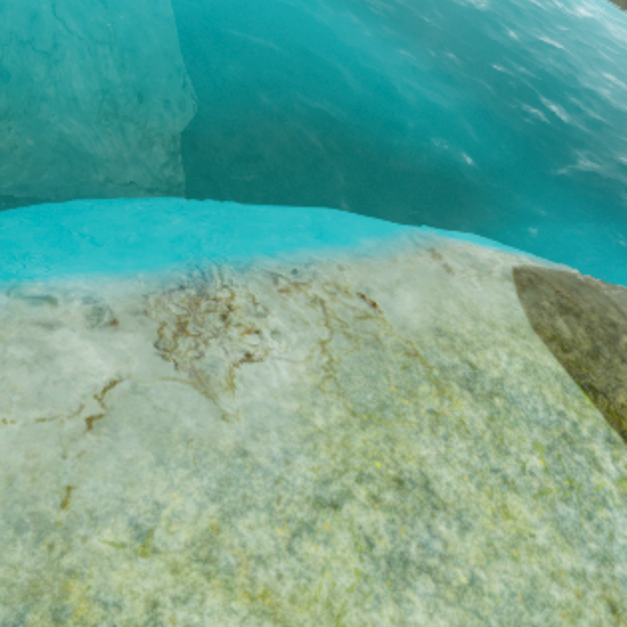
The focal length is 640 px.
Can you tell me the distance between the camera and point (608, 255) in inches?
592

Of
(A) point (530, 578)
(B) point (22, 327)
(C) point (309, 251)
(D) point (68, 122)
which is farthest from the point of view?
(D) point (68, 122)

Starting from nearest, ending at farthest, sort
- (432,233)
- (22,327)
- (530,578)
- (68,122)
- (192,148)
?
(22,327) < (530,578) < (432,233) < (68,122) < (192,148)

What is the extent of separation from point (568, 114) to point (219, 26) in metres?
10.9

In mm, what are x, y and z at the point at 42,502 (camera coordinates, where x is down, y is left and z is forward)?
(1245, 1789, 4038)

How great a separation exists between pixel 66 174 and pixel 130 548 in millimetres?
10220

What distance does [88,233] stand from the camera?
6574 millimetres

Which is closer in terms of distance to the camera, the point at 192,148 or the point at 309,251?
the point at 309,251

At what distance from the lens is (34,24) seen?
12366 mm

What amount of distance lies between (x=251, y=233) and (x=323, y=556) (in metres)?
3.89

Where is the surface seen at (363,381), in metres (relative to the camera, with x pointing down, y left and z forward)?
(0.64, -0.44, 5.99)

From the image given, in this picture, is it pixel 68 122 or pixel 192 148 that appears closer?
pixel 68 122

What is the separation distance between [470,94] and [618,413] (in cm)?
1385

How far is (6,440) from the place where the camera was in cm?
420

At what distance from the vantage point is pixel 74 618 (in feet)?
12.2

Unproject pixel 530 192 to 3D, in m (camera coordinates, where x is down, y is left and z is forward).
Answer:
(-3.50, -6.19, 19.08)

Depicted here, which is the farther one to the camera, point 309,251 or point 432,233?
point 432,233

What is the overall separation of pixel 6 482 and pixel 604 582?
4.98 m

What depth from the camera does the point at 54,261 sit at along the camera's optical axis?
5.94 m

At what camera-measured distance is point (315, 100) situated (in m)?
17.4

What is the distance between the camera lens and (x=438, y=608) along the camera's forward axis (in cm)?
486

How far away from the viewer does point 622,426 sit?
7190 millimetres

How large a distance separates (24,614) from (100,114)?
11999 millimetres
